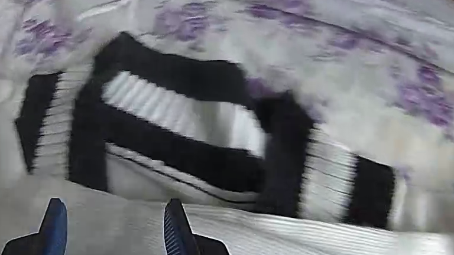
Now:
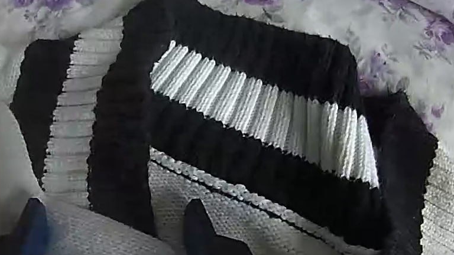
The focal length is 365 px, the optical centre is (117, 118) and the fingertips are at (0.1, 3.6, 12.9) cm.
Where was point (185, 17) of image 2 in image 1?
[133, 56]
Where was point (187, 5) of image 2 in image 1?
[134, 48]
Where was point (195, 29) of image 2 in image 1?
[140, 63]
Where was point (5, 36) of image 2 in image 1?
[12, 74]
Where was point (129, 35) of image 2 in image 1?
[97, 68]
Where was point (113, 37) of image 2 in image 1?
[86, 70]
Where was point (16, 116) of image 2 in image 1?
[18, 128]
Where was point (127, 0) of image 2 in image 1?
[98, 45]
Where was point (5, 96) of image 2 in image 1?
[12, 115]
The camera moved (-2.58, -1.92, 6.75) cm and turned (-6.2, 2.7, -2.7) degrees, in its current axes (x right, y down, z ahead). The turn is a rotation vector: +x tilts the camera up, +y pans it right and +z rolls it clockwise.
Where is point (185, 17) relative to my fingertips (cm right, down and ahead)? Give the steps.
Match in image 1: (133, 56)
Lens distortion: small
Corrected for the turn = (133, 56) rotated by (6.2, -2.7, 2.7) degrees = (120, 15)
Disparity in x = 120 - 185 = -65 px
Pixels from centre = 120 - 117 = 3 px
Depth = (focal length * move right - pixels from centre * move ahead) / disparity = (365 * (-2.58) - 3 * 6.75) / (-65) = (-941.7 - 20.25) / (-65) = -961.95 / (-65) = 14.8 cm
Right of the camera ~ 2.9 cm
Down from the camera ~ -4.3 cm
Offset = (right, down, depth) - fingertips = (2.9, -4.3, 14.8) - (0.1, 3.6, 12.9) = (2.8, -7.9, 1.9) cm
Is that point where the fingertips would close? no
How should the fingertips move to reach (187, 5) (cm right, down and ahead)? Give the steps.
Match in image 1: (134, 48)
Lens distortion: small
Corrected for the turn = (134, 48) rotated by (6.2, -2.7, 2.7) degrees = (121, 7)
Disparity in x = 121 - 187 = -66 px
Pixels from centre = 121 - 117 = 4 px
Depth = (focal length * move right - pixels from centre * move ahead) / disparity = (365 * (-2.58) - 4 * 6.75) / (-66) = (-941.7 - 27) / (-66) = -968.7 / (-66) = 14.7 cm
Right of the camera ~ 3.0 cm
Down from the camera ~ -4.8 cm
Offset = (right, down, depth) - fingertips = (3.0, -4.8, 14.7) - (0.1, 3.6, 12.9) = (2.9, -8.4, 1.8) cm
Is that point where the fingertips would close? no
